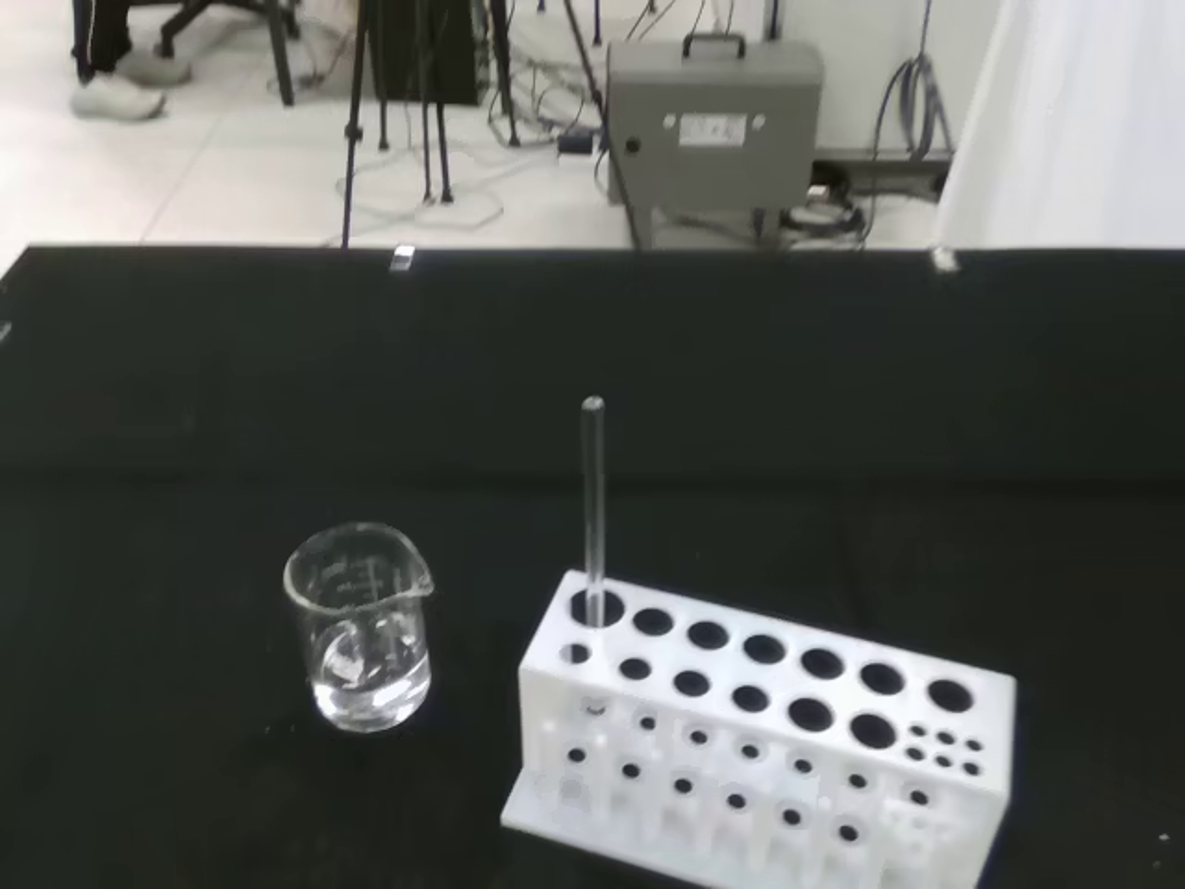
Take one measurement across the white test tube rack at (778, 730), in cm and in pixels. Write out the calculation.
True size: about 22.7 cm
Edges: (519, 697), (1003, 816)
Size in the image = sqrt((1003 - 519)^2 + (816 - 697)^2) = 498 px
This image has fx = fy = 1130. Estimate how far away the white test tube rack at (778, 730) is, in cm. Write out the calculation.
Depth = focal length * true size / size in the image = 1130 * 22.7 / 498 = 51.5 cm
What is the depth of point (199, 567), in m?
0.72
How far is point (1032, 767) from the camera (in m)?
0.61
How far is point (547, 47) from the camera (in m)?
3.21
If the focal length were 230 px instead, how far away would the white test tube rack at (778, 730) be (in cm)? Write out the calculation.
Depth = focal length * true size / size in the image = 230 * 22.7 / 498 = 10.5 cm
